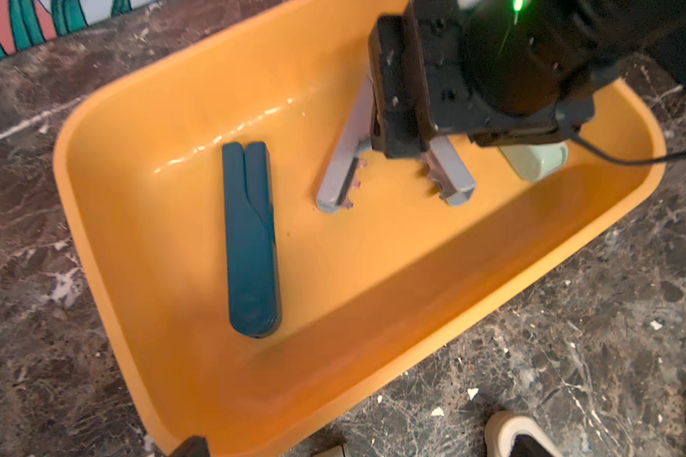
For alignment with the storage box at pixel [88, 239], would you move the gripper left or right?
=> I'd say left.
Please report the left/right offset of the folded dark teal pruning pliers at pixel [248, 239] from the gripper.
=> Best guess: 7.7cm left.
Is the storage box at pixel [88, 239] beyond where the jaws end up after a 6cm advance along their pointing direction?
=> yes
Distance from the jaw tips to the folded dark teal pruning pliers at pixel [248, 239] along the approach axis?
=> 16.3cm.
